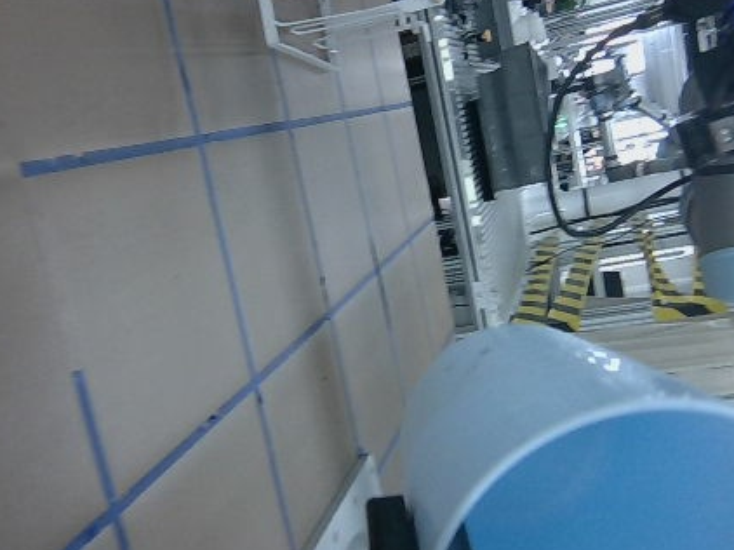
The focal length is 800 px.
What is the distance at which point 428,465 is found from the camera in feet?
0.507

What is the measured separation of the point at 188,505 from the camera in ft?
2.347

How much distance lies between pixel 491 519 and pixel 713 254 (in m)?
0.429

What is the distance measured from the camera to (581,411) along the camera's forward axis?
0.130m

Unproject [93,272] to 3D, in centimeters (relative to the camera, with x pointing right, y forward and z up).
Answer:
(-21.2, 61.9, 0.2)

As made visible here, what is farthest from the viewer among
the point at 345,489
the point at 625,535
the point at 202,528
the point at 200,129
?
the point at 345,489

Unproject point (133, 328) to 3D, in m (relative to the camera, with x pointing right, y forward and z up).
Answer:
(-0.194, 0.664, -0.044)

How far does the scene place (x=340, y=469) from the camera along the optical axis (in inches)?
43.77

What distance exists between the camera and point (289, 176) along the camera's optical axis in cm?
108.1

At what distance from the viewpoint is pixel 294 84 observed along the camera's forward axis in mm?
1096

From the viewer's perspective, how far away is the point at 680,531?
0.180 meters

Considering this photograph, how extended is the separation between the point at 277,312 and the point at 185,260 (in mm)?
225

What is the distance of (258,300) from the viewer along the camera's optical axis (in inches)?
36.28

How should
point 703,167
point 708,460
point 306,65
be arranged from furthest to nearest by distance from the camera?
1. point 306,65
2. point 703,167
3. point 708,460

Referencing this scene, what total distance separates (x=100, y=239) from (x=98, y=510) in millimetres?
206

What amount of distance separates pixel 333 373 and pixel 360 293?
19.6 cm

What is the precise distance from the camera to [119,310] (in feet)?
2.124

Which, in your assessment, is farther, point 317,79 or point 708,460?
point 317,79

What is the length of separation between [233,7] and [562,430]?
36.79 inches

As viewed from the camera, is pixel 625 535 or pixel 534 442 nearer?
pixel 534 442

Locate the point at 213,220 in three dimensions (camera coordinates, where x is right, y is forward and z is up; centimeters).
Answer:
(-16.2, 84.1, 5.8)

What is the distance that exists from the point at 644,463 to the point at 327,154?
1.075 m

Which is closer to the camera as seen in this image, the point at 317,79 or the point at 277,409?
the point at 277,409
